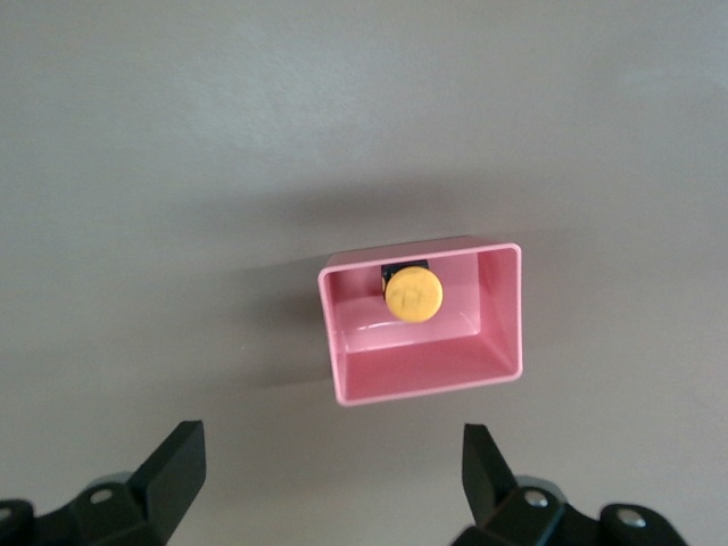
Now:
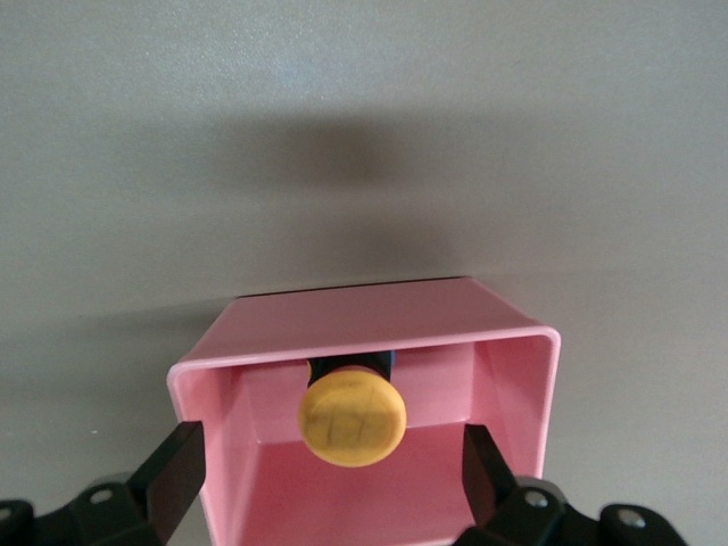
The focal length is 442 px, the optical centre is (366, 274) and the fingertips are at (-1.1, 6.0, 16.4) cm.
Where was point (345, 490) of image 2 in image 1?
[405, 367]
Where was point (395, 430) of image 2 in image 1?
[437, 297]
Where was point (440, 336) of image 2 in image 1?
[456, 249]
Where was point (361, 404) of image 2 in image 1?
[419, 282]
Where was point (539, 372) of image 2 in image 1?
[512, 269]
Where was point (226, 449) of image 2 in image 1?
[336, 332]
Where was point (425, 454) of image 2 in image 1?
[453, 349]
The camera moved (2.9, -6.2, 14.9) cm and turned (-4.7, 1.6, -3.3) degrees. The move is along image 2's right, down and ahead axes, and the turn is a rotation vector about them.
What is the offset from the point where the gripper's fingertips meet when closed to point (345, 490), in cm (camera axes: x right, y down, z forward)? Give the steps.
In image 1: (405, 367)
Lens distortion: small
Without the rotation = (405, 367) rotated by (4.7, -1.6, 3.3) degrees = (388, 331)
Disparity in y = 331 - 490 = -159 px
Pixels from centre = 331 - 274 = 57 px
Depth = (focal length * move down - pixels from centre * move ahead) / disparity = (442 * (-6.2) - 57 * 14.9) / (-159) = (-2740.4 - 849.3) / (-159) = -3589.7 / (-159) = 22.6 cm
Right of the camera = (x - centre x) * depth / focal length = (345 - 366) * 22.6 / 442 = -1.1 cm
Down from the camera = (y - centre y) * depth / focal length = (490 - 274) * 22.6 / 442 = 11.0 cm
From the fingertips = (right, down, depth) - fingertips = (-1.1, 11.0, 22.6) - (-1.1, 6.0, 16.4) = (0.0, 5.0, 6.2) cm
Between the fingers? no
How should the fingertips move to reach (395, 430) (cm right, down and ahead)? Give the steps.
In image 1: (437, 297)
Lens distortion: small
Without the rotation = (437, 297) rotated by (4.7, -1.6, 3.3) degrees = (424, 264)
Disparity in y = 264 - 430 = -166 px
Pixels from centre = 264 - 274 = -10 px
Depth = (focal length * move down - pixels from centre * move ahead) / disparity = (442 * (-6.2) - (-10) * 14.9) / (-166) = (-2740.4 - (-149)) / (-166) = -2591.4 / (-166) = 15.6 cm
Right of the camera = (x - centre x) * depth / focal length = (395 - 366) * 15.6 / 442 = 1.0 cm
Down from the camera = (y - centre y) * depth / focal length = (430 - 274) * 15.6 / 442 = 5.5 cm
From the fingertips = (right, down, depth) - fingertips = (1.0, 5.5, 15.6) - (-1.1, 6.0, 16.4) = (2.1, -0.5, -0.8) cm
Between the fingers? maybe
